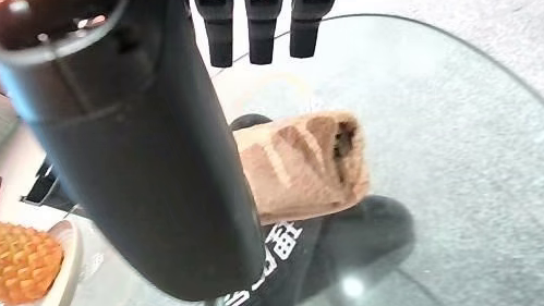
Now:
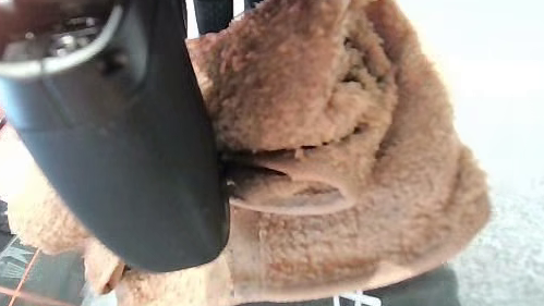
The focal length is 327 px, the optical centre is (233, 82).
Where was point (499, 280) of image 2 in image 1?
[446, 228]
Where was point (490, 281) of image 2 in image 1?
[439, 227]
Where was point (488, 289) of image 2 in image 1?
[437, 232]
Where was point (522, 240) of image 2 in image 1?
[468, 204]
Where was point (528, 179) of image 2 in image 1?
[485, 163]
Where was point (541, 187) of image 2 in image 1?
[492, 171]
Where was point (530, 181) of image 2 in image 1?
[486, 165]
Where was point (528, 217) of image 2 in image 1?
[477, 190]
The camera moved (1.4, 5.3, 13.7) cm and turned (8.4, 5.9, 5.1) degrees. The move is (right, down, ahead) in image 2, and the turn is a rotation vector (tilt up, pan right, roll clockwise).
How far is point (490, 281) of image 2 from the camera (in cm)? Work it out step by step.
Same point in image 1: (439, 227)
Lens distortion: small
With the camera's turn undone = (439, 227) rotated by (-8.4, -5.9, -5.1) degrees = (422, 259)
Shift in x = 422 - 490 = -68 px
Pixels from centre = 422 - 233 = 189 px
Depth = (focal length * move right - pixels from centre * move ahead) / shift = (327 * 1.4 - 189 * 13.7) / (-68) = (457.8 - 2589.3) / (-68) = -2131.5 / (-68) = 31.3 cm
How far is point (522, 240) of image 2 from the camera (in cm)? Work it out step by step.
Same point in image 1: (468, 204)
Lens distortion: small
With the camera's turn undone = (468, 204) rotated by (-8.4, -5.9, -5.1) degrees = (444, 231)
Shift in x = 444 - 522 = -78 px
Pixels from centre = 444 - 233 = 211 px
Depth = (focal length * move right - pixels from centre * move ahead) / shift = (327 * 1.4 - 211 * 13.7) / (-78) = (457.8 - 2890.7) / (-78) = -2432.9 / (-78) = 31.2 cm
